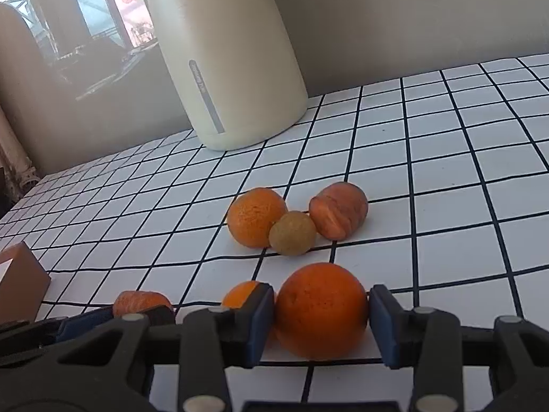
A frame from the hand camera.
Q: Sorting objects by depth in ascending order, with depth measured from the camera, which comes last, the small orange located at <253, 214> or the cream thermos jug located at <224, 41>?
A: the cream thermos jug
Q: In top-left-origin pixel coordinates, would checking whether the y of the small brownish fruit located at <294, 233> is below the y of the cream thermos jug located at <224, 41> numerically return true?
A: no
